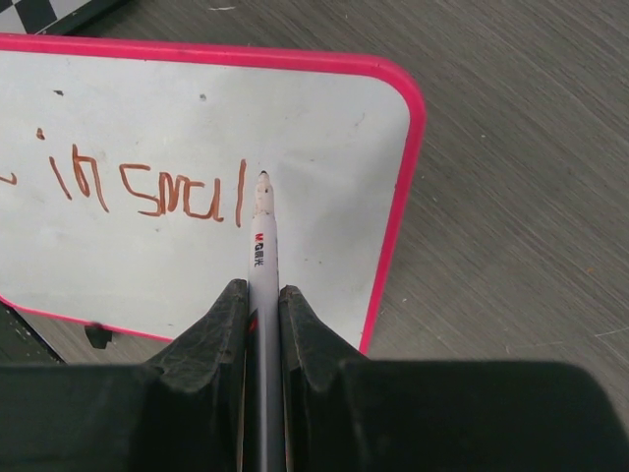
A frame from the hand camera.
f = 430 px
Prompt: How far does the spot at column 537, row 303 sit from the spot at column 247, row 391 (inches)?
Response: Approx. 13.3 inches.

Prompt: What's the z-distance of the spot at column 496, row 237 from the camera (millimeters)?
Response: Approx. 374 millimeters.

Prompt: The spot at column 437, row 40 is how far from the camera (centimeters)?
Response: Approx. 36.8 centimeters.

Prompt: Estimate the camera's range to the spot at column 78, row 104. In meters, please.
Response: Approx. 0.186 meters.

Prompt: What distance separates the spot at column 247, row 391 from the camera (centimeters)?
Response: Approx. 10.4 centimeters.

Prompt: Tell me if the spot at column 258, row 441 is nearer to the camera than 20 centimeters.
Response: Yes.

